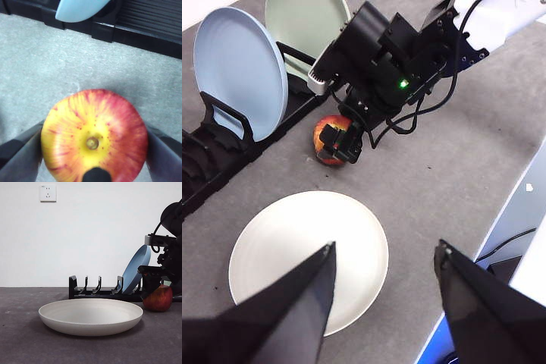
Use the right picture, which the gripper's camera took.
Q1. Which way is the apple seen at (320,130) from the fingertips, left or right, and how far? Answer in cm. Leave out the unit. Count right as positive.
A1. -10

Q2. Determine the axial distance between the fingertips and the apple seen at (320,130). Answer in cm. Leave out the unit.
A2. 41

